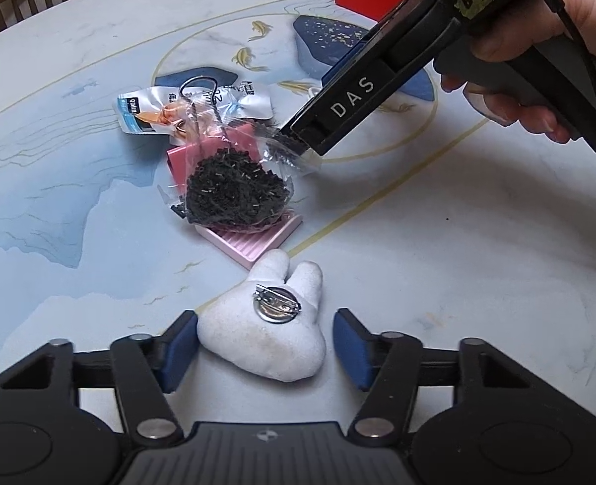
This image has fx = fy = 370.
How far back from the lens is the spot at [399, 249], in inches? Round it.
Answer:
8 inches
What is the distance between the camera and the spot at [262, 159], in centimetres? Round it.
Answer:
17 centimetres
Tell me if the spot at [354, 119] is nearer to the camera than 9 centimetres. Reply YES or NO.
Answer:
NO
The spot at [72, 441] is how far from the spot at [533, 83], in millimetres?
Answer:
214 millimetres
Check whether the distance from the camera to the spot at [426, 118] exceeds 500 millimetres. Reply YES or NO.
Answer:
NO
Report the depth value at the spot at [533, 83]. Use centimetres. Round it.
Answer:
14 centimetres
